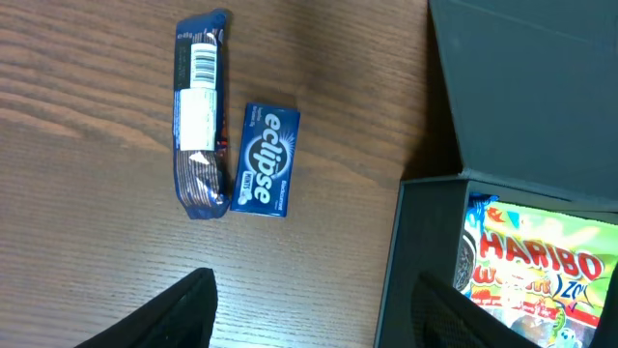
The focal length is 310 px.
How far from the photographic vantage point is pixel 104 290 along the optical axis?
0.217m

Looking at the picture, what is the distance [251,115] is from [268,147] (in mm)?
25

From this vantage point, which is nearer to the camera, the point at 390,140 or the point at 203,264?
the point at 203,264

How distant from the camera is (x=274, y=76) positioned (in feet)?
0.800

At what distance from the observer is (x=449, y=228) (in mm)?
190

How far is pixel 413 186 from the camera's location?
239 mm

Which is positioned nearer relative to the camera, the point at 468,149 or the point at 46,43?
the point at 468,149

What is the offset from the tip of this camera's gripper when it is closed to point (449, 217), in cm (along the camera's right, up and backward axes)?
(8.6, 0.7, -9.6)

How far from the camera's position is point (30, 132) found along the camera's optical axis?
0.699 feet

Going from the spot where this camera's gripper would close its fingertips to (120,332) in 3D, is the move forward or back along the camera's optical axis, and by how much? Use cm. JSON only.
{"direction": "back", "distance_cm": 3.7}

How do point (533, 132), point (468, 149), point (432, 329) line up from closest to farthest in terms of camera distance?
point (432, 329), point (468, 149), point (533, 132)

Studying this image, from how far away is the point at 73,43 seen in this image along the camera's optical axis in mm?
220

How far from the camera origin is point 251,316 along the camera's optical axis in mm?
233

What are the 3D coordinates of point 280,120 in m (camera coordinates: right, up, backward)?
(-0.022, 0.038, -0.220)

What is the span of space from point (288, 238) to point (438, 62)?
0.196 meters

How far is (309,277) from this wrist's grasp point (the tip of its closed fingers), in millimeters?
153

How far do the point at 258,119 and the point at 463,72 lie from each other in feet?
0.488

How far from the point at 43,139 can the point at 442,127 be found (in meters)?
0.302

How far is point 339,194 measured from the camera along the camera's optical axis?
249mm

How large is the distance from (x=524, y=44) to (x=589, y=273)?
196mm

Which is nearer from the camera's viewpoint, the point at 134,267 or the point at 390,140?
the point at 134,267

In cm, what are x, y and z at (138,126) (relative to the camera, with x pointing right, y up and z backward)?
(-12.5, 3.5, -22.5)

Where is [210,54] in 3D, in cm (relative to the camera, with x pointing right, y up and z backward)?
(-6.8, 8.0, -21.0)

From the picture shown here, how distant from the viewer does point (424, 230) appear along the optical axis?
0.705 feet

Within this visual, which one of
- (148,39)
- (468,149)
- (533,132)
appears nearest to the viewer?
(468,149)

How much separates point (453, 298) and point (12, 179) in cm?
27.4

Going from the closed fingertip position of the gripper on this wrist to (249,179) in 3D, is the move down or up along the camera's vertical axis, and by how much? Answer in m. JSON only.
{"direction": "up", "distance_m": 0.030}
